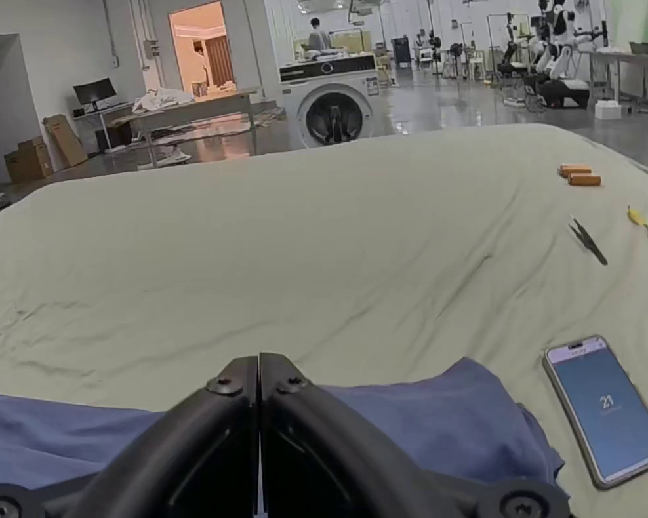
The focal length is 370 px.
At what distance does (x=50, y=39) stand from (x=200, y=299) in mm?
6586

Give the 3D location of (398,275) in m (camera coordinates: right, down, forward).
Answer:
(0.099, 0.023, 0.492)

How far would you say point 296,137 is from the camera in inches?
86.86

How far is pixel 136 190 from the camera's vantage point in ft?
3.306

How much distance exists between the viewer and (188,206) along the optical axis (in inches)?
32.23

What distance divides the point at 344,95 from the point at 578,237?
1884mm

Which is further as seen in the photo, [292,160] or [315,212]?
[292,160]

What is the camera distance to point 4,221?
0.912m

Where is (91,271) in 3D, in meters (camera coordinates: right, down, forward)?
(-0.414, 0.035, 0.585)

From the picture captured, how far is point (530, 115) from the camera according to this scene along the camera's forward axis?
3885 millimetres

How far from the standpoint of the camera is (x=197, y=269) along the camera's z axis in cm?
56.5

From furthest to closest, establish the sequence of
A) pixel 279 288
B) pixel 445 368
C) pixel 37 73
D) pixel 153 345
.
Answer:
pixel 37 73 → pixel 279 288 → pixel 153 345 → pixel 445 368

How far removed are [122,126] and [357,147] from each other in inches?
237.53

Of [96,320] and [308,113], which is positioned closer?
[96,320]

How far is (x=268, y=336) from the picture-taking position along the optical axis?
1.373ft

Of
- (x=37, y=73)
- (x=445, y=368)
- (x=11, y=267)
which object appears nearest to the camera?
(x=445, y=368)

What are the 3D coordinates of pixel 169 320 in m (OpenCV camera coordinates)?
(-0.197, 0.085, 0.454)

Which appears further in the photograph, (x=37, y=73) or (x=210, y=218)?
(x=37, y=73)

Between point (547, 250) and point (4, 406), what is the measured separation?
2.274 ft

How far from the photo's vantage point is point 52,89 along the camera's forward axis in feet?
14.397

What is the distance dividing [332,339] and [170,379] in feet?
0.587

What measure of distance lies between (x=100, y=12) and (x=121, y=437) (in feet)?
25.470

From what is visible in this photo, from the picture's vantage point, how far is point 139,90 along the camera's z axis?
583.0 cm
